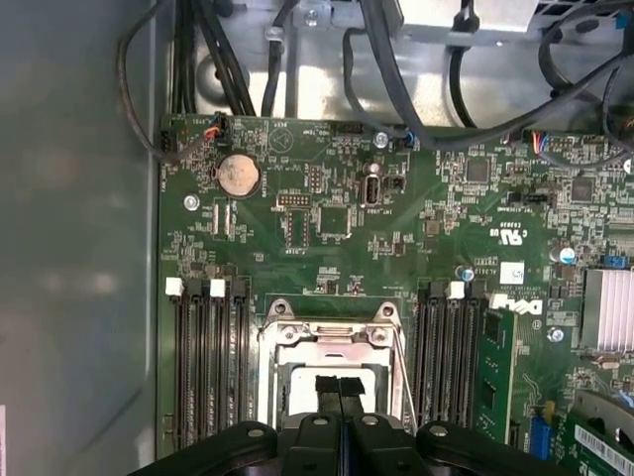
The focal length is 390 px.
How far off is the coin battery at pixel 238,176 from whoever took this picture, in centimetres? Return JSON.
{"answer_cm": 19.4}
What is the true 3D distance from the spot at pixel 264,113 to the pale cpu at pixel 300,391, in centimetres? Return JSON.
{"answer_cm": 14.7}
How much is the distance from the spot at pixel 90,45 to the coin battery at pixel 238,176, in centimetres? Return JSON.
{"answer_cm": 8.0}
